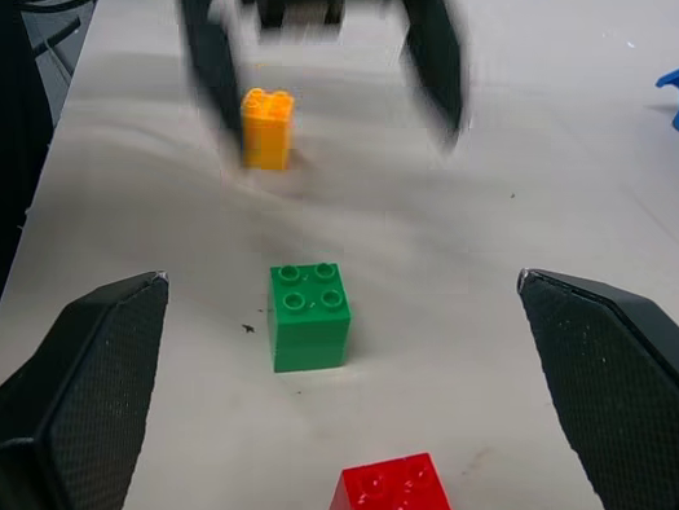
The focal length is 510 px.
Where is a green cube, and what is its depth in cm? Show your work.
Position in the image: (309, 315)
Endpoints: (306, 265), (313, 367)
Size in pixels = √((313 − 306)² + (367 − 265)²) = 102 px
Real size ≈ 4.2 cm
Depth = focal length × real size ÷ size in pixels = 510 × 4.2 ÷ 102 = 21.0 cm
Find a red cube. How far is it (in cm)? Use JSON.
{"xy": [393, 500], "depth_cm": 14.9}
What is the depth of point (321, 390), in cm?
20.6
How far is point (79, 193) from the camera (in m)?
0.28
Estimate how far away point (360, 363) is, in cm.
21.6
